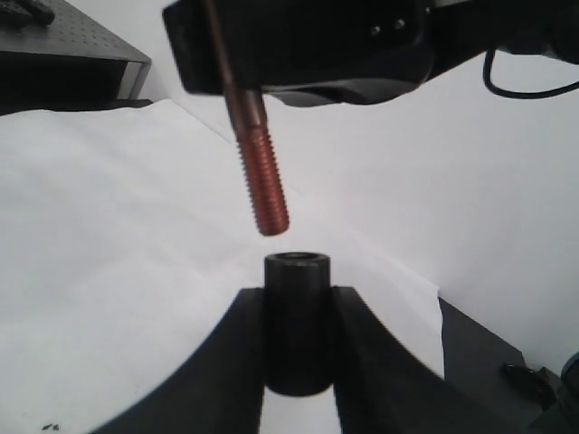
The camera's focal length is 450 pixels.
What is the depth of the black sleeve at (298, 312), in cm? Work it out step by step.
Physical span ≈ 3.5 cm
Edge pixels: (297, 252), (300, 396)
Span in the image = √((300 - 297)² + (396 - 252)²) = 144 px
Distance = focal length × physical span / span in the image = 450 × 3.5 / 144 = 10.9 cm
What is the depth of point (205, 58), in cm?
10.5
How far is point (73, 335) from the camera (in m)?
0.328
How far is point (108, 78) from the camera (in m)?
0.746
